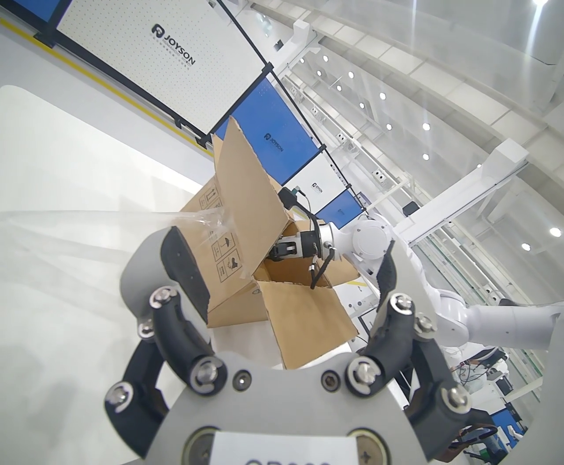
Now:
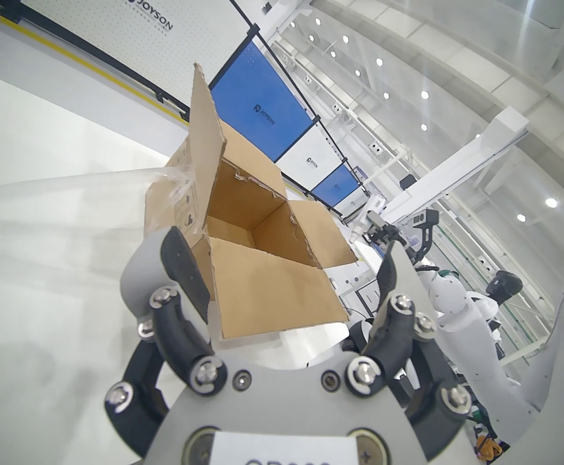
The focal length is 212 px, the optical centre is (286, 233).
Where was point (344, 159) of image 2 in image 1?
[348, 185]
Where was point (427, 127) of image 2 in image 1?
[428, 157]
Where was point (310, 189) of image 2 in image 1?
[314, 213]
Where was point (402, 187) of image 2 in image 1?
[405, 214]
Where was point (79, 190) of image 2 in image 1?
[121, 205]
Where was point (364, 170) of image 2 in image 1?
[367, 196]
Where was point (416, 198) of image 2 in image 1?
[419, 225]
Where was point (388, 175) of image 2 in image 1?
[391, 202]
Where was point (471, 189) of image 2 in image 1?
[474, 217]
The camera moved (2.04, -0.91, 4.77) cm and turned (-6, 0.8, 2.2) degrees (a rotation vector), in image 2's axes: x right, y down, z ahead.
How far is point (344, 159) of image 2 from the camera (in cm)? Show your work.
Same point in image 1: (348, 185)
Lens distortion: small
With the camera's turn undone = (348, 185) rotated by (6, -0.8, -2.2) degrees = (344, 159)
Disparity in x = 344 - 344 = 0 px, too small to triangulate
Depth by eye: about 419.6 cm
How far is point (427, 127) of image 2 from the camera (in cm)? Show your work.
Same point in image 1: (428, 157)
Lens distortion: small
With the camera's turn undone = (428, 157) rotated by (6, -0.8, -2.2) degrees = (427, 126)
Disparity in y = 126 - 127 = -1 px, too small to triangulate
Depth by eye: about 705.5 cm
